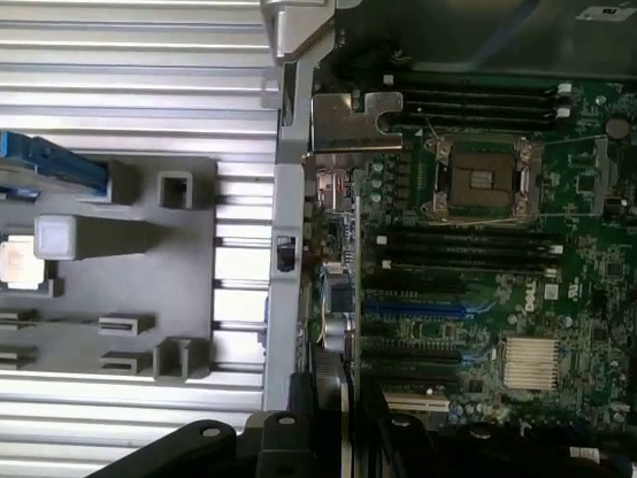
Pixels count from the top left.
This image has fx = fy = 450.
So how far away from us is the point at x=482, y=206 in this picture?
398 mm
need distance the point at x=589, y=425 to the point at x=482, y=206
217 mm
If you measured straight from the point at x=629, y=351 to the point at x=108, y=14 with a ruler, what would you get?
564 mm
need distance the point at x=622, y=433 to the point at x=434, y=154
298 mm
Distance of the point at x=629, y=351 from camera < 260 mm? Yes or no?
No
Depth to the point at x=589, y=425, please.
402 mm
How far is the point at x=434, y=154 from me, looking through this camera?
399 mm
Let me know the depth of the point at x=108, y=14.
421 mm
